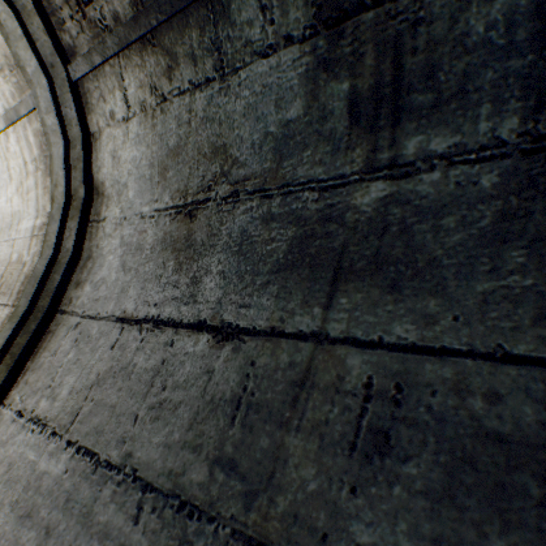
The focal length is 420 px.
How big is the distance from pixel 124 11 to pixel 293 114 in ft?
2.14

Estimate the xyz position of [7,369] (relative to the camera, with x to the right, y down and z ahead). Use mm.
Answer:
(-840, 305, 1213)

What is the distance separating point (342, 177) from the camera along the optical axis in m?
0.85

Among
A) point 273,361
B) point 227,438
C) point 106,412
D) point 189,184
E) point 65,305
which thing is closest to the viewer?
point 227,438

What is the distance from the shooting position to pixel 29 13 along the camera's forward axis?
135 cm

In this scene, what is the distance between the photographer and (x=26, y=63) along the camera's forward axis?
1436 mm

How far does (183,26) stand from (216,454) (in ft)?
3.41

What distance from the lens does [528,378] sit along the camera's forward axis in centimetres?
54

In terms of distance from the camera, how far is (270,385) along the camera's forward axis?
0.73m

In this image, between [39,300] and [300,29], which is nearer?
[300,29]

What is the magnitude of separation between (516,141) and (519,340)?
307 mm

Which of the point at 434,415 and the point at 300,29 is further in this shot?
the point at 300,29

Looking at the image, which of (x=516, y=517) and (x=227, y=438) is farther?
(x=227, y=438)

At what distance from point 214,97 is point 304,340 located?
2.29 feet

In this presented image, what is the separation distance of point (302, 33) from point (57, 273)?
1039 mm

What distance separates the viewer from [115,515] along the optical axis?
0.71 meters

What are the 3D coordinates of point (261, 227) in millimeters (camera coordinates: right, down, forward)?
(-31, -97, 942)

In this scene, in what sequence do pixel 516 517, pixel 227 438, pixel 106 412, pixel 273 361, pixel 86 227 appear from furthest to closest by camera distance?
1. pixel 86 227
2. pixel 106 412
3. pixel 273 361
4. pixel 227 438
5. pixel 516 517

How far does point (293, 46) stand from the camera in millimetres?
954

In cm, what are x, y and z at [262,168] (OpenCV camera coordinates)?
(-3, -23, 99)

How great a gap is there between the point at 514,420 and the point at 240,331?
482mm

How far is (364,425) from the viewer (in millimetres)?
603

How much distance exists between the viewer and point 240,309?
2.85 feet
